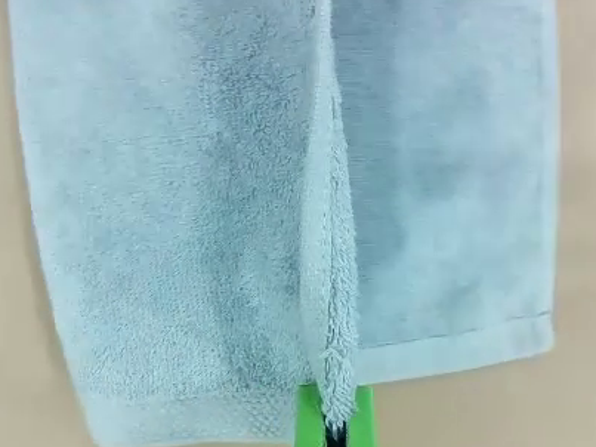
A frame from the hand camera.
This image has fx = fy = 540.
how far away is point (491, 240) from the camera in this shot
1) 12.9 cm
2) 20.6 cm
2
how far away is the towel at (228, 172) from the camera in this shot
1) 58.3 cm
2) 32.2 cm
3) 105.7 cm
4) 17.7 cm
4
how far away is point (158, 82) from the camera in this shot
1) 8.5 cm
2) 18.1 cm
2
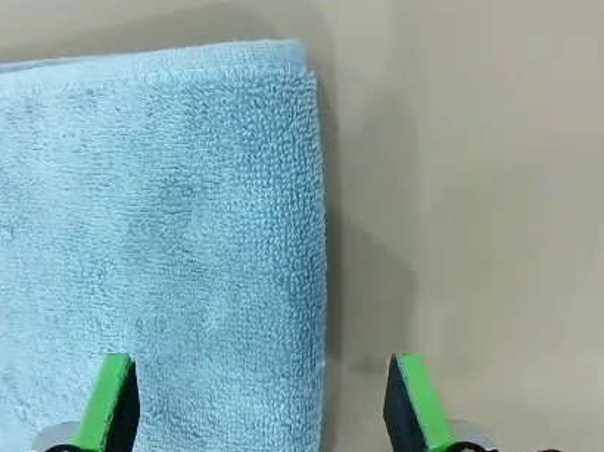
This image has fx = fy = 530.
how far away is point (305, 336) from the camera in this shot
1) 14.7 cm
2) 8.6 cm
1
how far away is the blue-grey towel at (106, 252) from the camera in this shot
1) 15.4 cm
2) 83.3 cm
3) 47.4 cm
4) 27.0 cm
1
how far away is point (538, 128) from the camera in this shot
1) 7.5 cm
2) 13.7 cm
2
